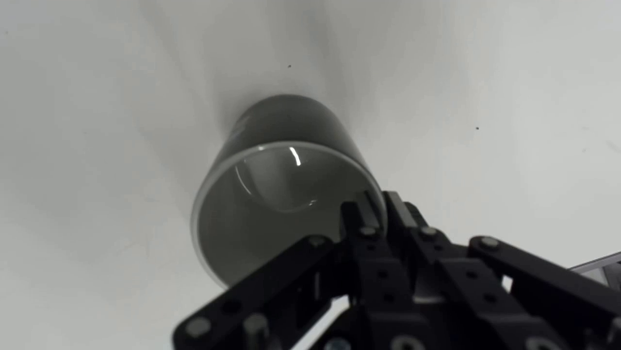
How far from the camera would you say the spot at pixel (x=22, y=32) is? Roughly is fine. about 199 mm
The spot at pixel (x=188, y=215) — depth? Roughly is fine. about 250 mm
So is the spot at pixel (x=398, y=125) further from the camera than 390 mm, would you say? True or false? false
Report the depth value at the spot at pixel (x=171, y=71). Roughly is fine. about 212 mm
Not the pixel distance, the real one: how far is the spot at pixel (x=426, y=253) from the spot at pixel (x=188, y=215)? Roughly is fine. about 182 mm
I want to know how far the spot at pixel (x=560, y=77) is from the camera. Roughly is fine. about 226 mm
